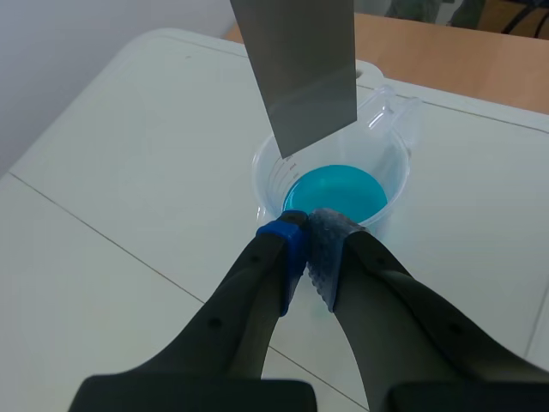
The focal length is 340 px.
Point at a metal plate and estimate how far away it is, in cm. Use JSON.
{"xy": [300, 69], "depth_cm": 14.3}
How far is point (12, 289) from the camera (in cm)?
32.0
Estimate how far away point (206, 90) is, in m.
0.385
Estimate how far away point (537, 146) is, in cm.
26.8
